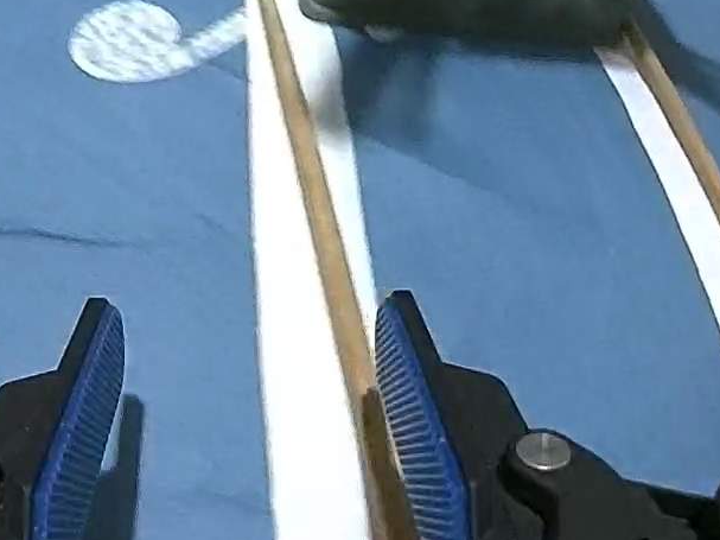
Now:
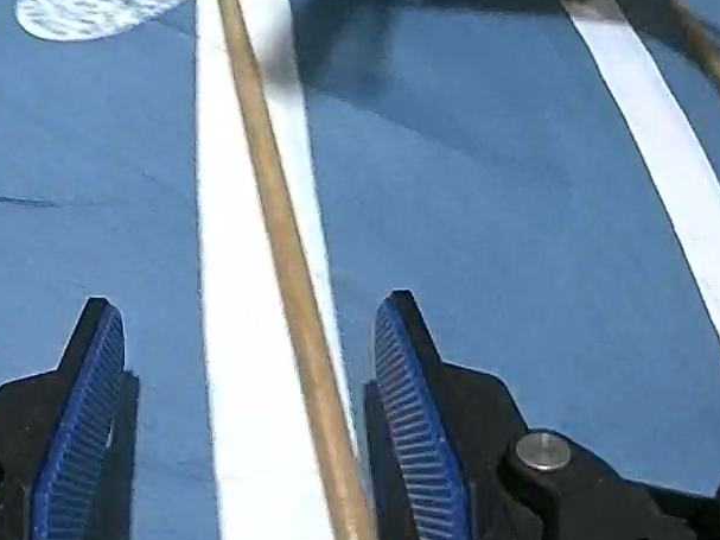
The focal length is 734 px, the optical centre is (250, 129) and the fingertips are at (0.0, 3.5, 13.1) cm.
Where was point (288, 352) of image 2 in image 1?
[341, 394]
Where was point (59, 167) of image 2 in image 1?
[116, 207]
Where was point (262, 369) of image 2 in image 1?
[315, 409]
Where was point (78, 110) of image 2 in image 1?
[134, 151]
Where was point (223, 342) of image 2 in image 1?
[278, 382]
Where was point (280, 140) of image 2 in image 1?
[332, 186]
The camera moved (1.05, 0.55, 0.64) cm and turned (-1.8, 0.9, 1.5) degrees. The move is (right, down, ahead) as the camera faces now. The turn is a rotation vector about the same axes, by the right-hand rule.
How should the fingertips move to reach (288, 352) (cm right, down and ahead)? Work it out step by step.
Match in image 1: (341, 394)
Lens distortion: too large to triangulate
Depth: about 14.7 cm
Right of the camera = (x - centre x) * depth / focal length = (288 - 250) * 14.7 / 734 = 0.8 cm
Down from the camera = (y - centre y) * depth / focal length = (352 - 129) * 14.7 / 734 = 4.5 cm
From the fingertips = (right, down, depth) - fingertips = (0.8, 4.5, 14.7) - (0.0, 3.5, 13.1) = (0.8, 1.0, 1.6) cm
If I closed now, would that point be between the fingertips? maybe
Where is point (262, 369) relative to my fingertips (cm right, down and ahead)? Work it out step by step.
Match in image 1: (315, 409)
Lens distortion: large, but it mostly cancels out here
Without the rotation = (315, 409) rotated by (1.8, -0.9, -1.5) degrees = (310, 381)
Disparity in x = 310 - 262 = 48 px
Pixels from centre = 310 - 250 = 60 px
Depth = (focal length * move right - pixels from centre * move ahead) / disparity = (734 * 1.05 - 60 * 0.64) / 48 = (770.7 - 38.4) / 48 = 732.3 / 48 = 15.3 cm
Right of the camera: about 0.3 cm
Down from the camera: about 5.2 cm
From the fingertips = (right, down, depth) - fingertips = (0.3, 5.2, 15.3) - (0.0, 3.5, 13.1) = (0.3, 1.7, 2.2) cm
If I closed now, would that point be between the fingertips? no
